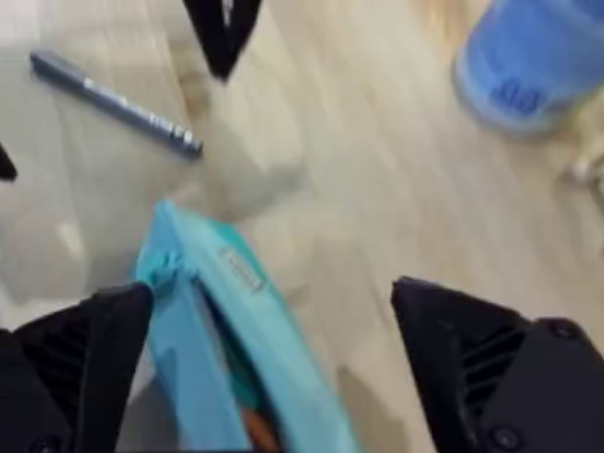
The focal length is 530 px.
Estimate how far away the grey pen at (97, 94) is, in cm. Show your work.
Actual span ≈ 14.8 cm
Edges: (29, 55), (201, 154)
Span in the image = √((201 − 29)² + (154 − 55)²) = 198 px
Distance = focal length × actual span ÷ span in the image = 530 × 14.8 ÷ 198 = 39.6 cm
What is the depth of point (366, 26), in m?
0.452
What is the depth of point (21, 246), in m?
0.347
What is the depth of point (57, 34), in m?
0.407
